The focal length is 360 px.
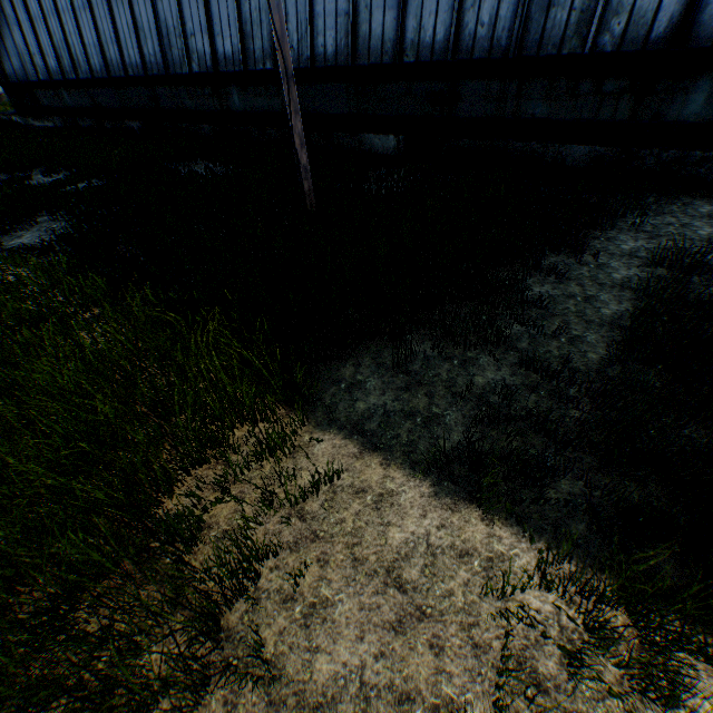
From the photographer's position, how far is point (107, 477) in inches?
128

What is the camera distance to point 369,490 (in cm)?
330

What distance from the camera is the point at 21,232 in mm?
9039

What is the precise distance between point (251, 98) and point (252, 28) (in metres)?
1.84

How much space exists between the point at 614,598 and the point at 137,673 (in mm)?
3234

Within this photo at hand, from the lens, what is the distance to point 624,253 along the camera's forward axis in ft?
19.0

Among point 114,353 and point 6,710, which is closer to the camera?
point 6,710

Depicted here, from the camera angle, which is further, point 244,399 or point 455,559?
point 244,399

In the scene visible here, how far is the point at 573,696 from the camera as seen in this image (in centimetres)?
222

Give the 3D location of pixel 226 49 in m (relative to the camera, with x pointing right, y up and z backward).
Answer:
(-4.32, 10.22, -11.88)

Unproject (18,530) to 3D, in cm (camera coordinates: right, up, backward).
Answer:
(-258, -133, -272)

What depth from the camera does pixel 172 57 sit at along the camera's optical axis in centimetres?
1332

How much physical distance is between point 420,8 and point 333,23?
2.58 meters

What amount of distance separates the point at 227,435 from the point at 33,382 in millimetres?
2824

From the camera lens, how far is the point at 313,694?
7.67ft

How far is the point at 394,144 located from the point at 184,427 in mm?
9749

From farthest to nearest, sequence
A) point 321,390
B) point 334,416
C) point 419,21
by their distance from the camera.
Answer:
point 419,21, point 321,390, point 334,416

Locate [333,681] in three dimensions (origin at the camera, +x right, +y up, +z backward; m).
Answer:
(-0.15, -2.17, -2.38)

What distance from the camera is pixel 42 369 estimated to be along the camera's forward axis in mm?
4379

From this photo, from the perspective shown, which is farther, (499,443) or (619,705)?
(499,443)

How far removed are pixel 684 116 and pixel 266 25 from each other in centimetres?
1119

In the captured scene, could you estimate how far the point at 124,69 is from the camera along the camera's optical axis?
14.9m

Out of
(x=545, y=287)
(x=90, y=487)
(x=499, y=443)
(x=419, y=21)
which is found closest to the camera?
(x=90, y=487)
